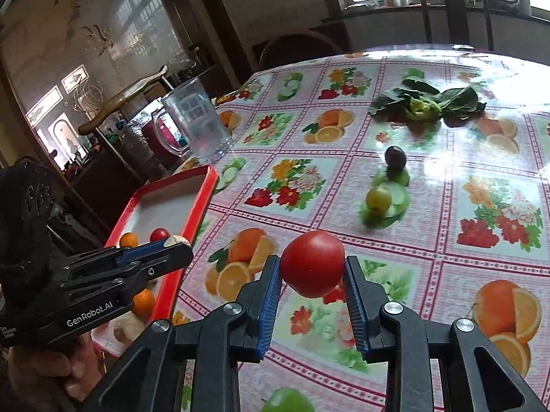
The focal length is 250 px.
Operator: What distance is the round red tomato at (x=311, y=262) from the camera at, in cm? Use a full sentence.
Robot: Seen from the camera, the round red tomato at (x=311, y=262) lies at a depth of 10.6 centimetres.
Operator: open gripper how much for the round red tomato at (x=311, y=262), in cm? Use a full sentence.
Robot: The estimated width of the round red tomato at (x=311, y=262) is 2.9 centimetres.
